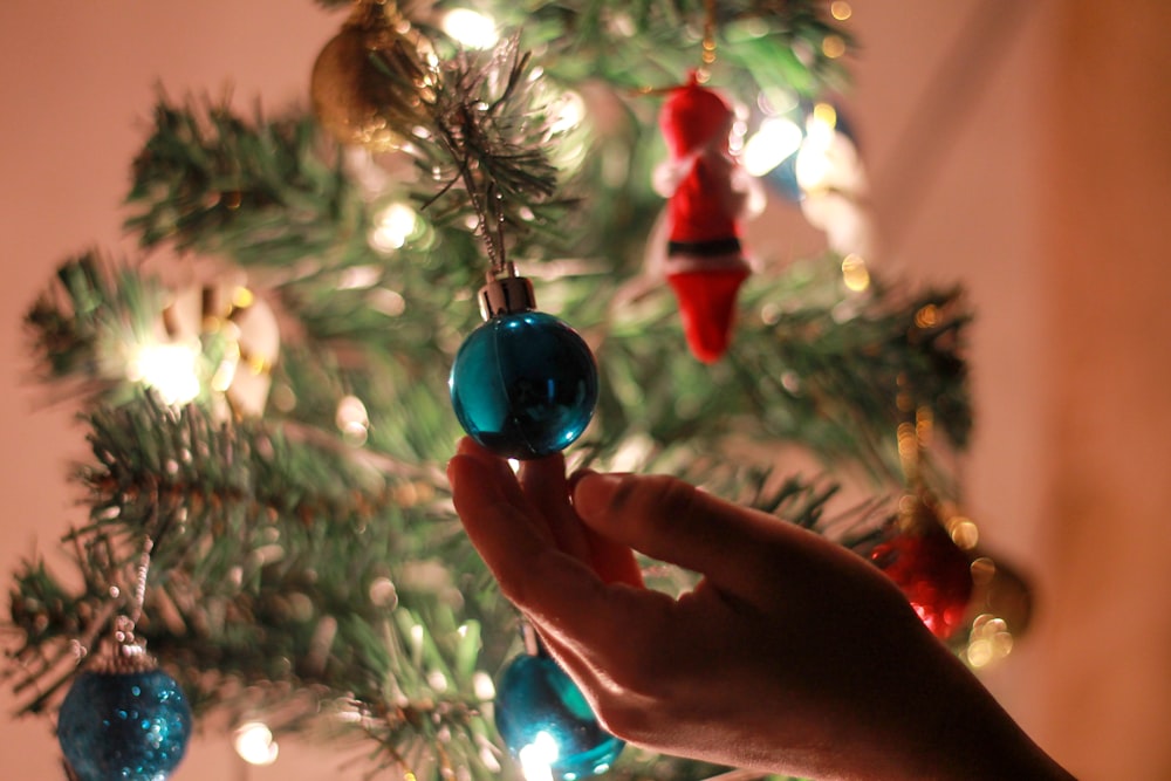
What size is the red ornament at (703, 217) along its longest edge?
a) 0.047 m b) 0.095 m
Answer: b) 0.095 m
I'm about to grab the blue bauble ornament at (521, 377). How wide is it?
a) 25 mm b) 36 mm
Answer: b) 36 mm
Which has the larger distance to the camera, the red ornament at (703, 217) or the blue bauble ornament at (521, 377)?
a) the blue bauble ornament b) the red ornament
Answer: b) the red ornament
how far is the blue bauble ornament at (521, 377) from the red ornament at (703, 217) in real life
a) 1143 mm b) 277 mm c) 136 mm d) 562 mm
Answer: c) 136 mm
